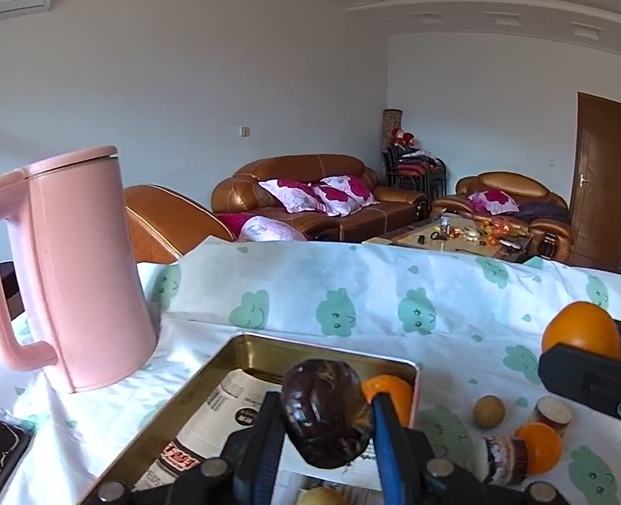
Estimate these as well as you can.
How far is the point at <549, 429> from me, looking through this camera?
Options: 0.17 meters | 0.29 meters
0.17 meters
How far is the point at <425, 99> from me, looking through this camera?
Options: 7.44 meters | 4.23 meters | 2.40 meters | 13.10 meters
4.23 meters
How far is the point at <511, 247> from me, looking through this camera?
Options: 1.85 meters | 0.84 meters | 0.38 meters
1.85 meters
